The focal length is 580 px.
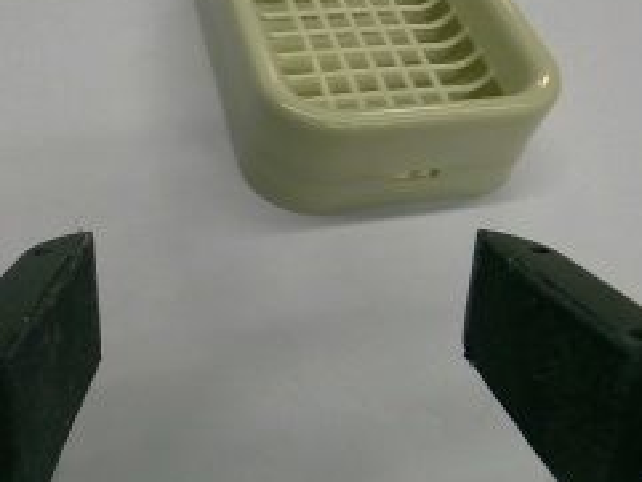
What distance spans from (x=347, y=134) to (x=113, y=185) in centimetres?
6.7

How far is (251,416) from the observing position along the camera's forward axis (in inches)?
5.17

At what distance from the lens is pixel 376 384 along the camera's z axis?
0.142m

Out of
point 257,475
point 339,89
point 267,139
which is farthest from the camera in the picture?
point 339,89

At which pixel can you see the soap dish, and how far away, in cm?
(374, 59), 18.4 cm

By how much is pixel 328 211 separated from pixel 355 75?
0.043 metres

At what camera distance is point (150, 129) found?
171 millimetres

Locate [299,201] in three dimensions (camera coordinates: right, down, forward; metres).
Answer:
(-0.006, -0.011, 0.162)

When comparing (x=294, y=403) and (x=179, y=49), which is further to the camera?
(x=179, y=49)

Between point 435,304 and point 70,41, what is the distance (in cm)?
14.5

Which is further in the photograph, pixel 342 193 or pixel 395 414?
pixel 342 193

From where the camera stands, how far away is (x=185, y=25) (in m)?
0.199

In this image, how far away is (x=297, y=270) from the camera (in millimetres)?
155

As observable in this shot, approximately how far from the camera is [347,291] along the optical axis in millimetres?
155

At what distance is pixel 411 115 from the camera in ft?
0.487

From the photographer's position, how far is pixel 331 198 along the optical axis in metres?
0.162

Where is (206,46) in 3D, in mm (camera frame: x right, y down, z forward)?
(-40, -67, 195)

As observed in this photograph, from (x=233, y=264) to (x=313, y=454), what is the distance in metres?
0.051
